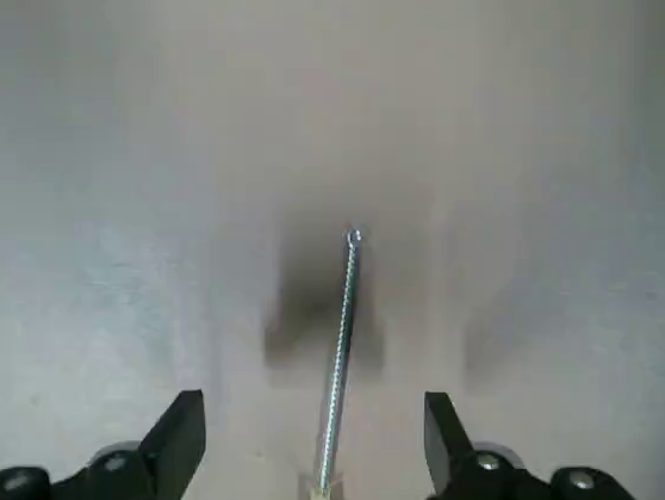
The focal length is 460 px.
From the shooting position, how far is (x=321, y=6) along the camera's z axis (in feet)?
0.505

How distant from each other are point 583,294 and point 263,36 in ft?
0.479

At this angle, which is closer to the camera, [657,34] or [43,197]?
[657,34]

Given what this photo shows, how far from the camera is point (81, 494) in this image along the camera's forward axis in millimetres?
94

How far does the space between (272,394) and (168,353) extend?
1.72 inches

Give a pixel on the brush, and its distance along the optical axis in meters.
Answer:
(341, 360), 0.177 meters

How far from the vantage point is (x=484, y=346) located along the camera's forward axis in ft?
0.566

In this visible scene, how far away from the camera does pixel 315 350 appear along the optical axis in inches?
7.00

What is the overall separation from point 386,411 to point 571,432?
7.2 centimetres

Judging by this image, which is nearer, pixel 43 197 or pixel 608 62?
pixel 608 62

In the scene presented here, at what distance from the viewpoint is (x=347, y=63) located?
0.157 meters

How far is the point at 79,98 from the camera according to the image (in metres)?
0.166

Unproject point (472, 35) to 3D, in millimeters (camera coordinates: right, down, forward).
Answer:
(47, -72, 152)

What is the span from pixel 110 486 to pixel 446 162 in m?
0.133

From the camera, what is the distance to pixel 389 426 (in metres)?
0.182

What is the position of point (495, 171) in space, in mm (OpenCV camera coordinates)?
(57, -28, 160)

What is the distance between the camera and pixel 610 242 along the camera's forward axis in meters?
0.161
